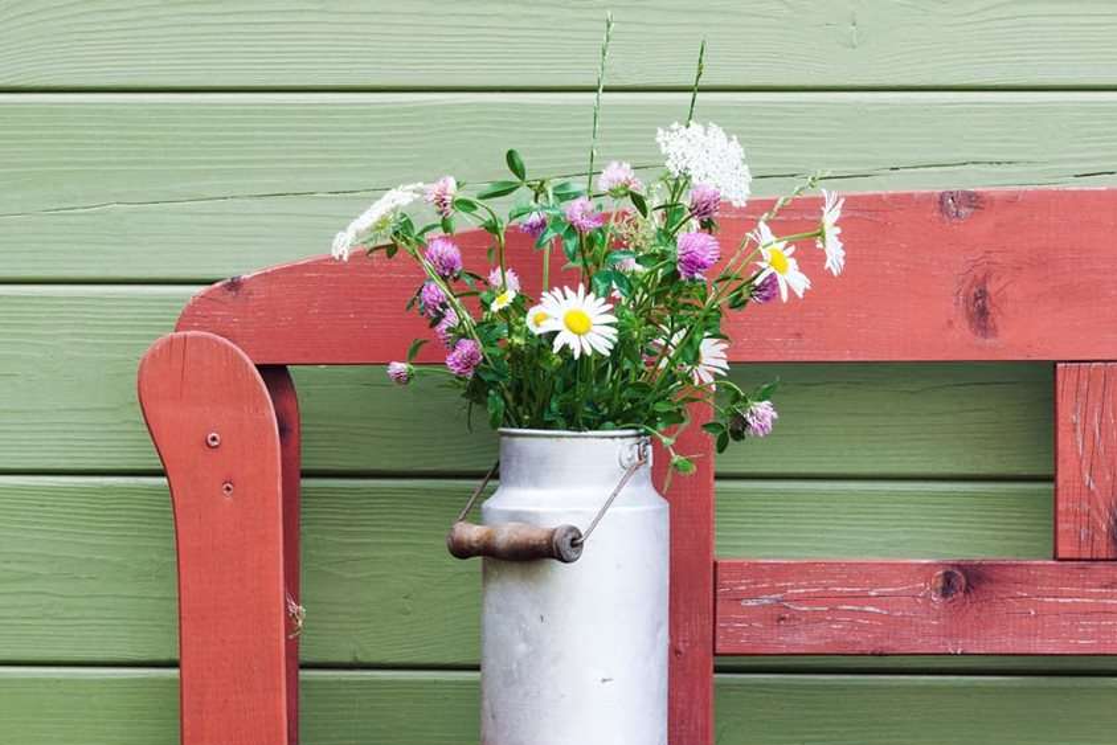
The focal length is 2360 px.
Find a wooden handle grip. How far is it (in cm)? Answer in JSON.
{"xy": [515, 541], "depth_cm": 159.1}
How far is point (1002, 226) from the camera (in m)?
1.816
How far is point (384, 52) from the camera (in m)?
1.890
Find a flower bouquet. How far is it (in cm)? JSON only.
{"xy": [586, 417], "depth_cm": 164.9}
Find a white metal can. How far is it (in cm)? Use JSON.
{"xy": [577, 617], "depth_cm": 161.4}
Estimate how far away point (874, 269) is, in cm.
181.7
